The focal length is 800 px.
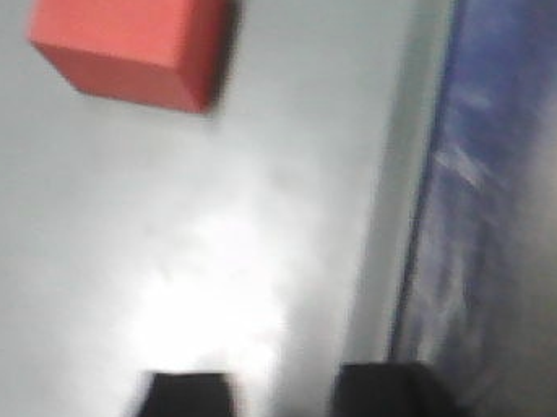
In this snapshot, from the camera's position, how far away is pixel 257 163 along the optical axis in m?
0.21

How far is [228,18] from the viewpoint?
0.22 meters

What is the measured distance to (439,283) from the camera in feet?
0.67

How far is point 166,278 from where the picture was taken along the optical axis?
0.672ft

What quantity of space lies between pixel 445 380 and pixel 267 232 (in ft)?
0.19

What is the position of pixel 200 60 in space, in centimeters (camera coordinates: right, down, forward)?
(-1.9, -3.7, 20.0)

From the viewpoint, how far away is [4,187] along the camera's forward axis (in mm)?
213

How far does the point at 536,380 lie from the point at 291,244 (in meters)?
0.07

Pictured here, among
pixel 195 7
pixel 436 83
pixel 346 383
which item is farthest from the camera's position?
pixel 436 83

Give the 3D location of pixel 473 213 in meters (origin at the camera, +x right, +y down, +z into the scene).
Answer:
(0.050, 0.001, 0.206)

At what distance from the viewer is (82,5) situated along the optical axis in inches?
7.11

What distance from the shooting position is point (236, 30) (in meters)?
0.22

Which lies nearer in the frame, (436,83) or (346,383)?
(346,383)

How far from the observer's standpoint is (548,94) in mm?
210

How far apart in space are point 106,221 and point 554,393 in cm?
11.9

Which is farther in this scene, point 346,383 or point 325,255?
point 325,255

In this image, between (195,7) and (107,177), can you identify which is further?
(107,177)

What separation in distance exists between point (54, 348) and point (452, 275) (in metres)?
0.10

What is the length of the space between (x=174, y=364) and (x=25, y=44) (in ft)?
0.32

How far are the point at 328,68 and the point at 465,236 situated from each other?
5.6 cm

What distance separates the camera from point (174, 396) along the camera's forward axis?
0.10 metres

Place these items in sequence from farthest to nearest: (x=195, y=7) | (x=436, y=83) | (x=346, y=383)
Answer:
(x=436, y=83), (x=195, y=7), (x=346, y=383)

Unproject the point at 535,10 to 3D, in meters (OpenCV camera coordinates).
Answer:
(0.068, -0.053, 0.215)
